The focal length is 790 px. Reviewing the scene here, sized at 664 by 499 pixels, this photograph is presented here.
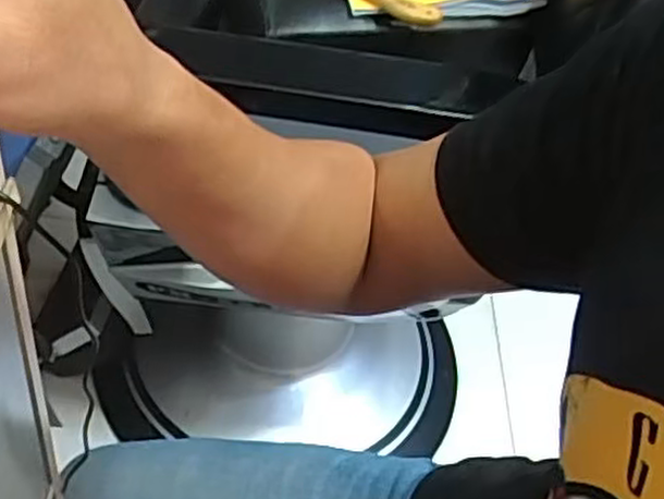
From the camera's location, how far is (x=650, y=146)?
320 mm

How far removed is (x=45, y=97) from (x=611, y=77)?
0.769ft

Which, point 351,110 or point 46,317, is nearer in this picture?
point 351,110

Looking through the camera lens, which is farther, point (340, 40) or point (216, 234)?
point (340, 40)

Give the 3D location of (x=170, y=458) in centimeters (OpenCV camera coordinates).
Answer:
(-15.0, 19.2, 73.2)

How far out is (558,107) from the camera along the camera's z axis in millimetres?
364

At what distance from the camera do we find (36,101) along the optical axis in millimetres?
202

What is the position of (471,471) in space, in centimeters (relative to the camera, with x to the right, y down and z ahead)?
(10.8, 17.4, 65.3)

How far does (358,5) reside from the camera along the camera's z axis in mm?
827

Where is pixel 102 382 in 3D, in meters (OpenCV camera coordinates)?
(-0.359, 0.209, 1.228)

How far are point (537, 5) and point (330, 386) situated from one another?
702mm

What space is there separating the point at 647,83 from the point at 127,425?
1.078 m

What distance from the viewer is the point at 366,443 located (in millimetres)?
1330

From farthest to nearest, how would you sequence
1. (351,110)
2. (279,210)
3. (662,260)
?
1. (351,110)
2. (279,210)
3. (662,260)

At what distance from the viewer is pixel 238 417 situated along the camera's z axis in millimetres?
1287

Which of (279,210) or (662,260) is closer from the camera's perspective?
(662,260)

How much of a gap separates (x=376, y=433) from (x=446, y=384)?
0.140 metres

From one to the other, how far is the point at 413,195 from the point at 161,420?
0.946 metres

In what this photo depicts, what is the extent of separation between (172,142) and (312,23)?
0.581 metres

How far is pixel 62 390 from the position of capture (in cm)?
126.4

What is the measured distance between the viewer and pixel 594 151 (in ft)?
1.137

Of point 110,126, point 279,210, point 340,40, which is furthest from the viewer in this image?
point 340,40

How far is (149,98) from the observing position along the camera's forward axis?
24.0cm
